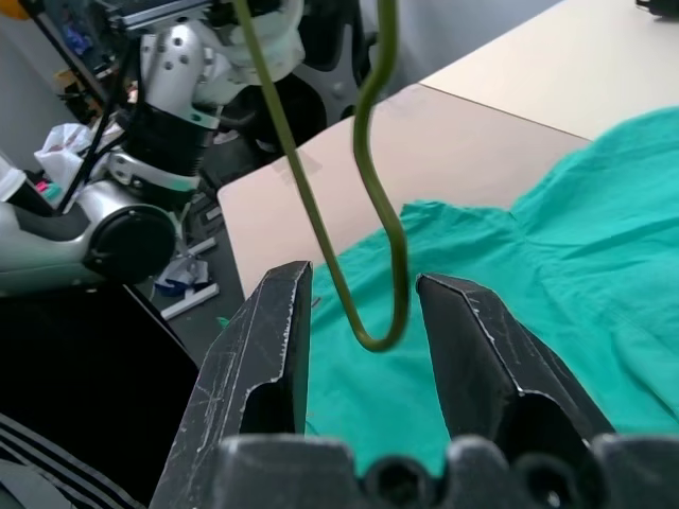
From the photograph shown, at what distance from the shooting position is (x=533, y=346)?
0.067 meters

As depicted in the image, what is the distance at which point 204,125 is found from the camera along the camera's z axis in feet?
1.001

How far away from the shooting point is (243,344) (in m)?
0.065

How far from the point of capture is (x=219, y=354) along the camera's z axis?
0.064 metres

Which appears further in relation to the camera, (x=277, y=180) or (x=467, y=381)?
(x=277, y=180)

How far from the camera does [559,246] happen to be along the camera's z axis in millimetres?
324

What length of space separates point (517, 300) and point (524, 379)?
263mm

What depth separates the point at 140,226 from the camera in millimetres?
291

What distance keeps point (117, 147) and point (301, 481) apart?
0.311 meters

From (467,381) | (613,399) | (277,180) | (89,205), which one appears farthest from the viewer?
(277,180)

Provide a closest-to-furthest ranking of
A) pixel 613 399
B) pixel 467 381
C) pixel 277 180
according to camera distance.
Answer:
1. pixel 467 381
2. pixel 613 399
3. pixel 277 180

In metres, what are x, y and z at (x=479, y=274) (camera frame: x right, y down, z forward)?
(0.117, 0.016, 0.339)

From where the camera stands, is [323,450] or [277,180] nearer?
[323,450]

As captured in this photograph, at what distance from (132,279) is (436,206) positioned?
0.278 meters

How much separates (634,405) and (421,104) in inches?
21.09

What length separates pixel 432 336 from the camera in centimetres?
9.0

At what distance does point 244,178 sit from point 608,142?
0.506 metres

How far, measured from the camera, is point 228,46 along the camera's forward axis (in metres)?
0.267

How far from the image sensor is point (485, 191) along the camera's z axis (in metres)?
0.421

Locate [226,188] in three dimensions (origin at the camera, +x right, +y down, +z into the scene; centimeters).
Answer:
(-17.6, -10.8, 68.7)

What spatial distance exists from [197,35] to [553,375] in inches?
11.14

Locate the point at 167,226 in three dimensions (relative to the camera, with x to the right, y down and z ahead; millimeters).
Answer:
(-122, -20, 306)

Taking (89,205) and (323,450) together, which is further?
(89,205)
